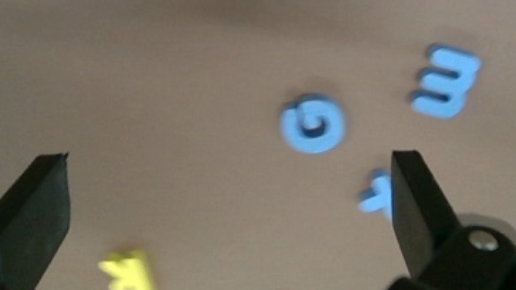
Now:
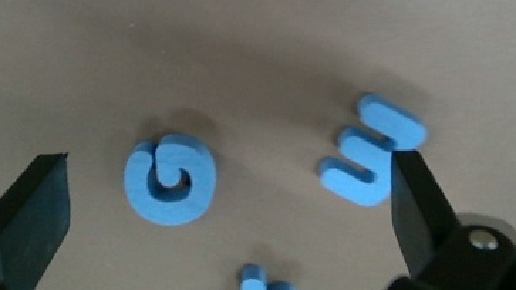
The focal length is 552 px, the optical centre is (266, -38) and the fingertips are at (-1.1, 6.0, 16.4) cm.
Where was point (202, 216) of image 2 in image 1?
[340, 142]
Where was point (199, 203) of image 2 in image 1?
[336, 135]
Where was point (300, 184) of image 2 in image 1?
[398, 110]
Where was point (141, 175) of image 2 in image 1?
[291, 124]
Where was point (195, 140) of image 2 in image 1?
[325, 96]
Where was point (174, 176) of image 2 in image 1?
[314, 121]
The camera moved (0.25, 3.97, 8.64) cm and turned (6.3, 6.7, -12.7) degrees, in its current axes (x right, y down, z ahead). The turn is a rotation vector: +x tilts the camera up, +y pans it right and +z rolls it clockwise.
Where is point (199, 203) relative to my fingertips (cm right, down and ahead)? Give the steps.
Same point in image 1: (336, 135)
Lens distortion: small
Without the rotation = (336, 135) rotated by (-6.3, -6.7, 12.7) degrees = (225, 208)
Shift in x = 225 - 199 = 26 px
Pixels from centre = 225 - 266 = -41 px
Depth = (focal length · move right - pixels from centre · move ahead) / shift = (552 · 0.25 - (-41) · 8.64) / 26 = (138 - (-354.24)) / 26 = 492.24 / 26 = 18.9 cm
Right of the camera = (x - centre x) · depth / focal length = (199 - 266) · 18.9 / 552 = -2.3 cm
Down from the camera = (y - centre y) · depth / focal length = (203 - (-38)) · 18.9 / 552 = 8.3 cm
Offset = (right, down, depth) - fingertips = (-2.3, 8.3, 18.9) - (-1.1, 6.0, 16.4) = (-1.2, 2.3, 2.5) cm
Between the fingers? no
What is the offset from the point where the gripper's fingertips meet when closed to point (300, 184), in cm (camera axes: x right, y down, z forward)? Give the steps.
Same point in image 1: (398, 110)
Lens distortion: small
Without the rotation = (398, 110) rotated by (-6.3, -6.7, 12.7) degrees = (293, 193)
Shift in y = 193 - 184 = 9 px, too small to triangulate
Depth by eye ≈ 19.8 cm
Right of the camera = (x - centre x) · depth / focal length = (300 - 266) · 19.8 / 552 = 1.2 cm
Down from the camera = (y - centre y) · depth / focal length = (184 - (-38)) · 19.8 / 552 = 8.0 cm
Offset = (right, down, depth) - fingertips = (1.2, 8.0, 19.8) - (-1.1, 6.0, 16.4) = (2.3, 2.0, 3.4) cm
Between the fingers? no
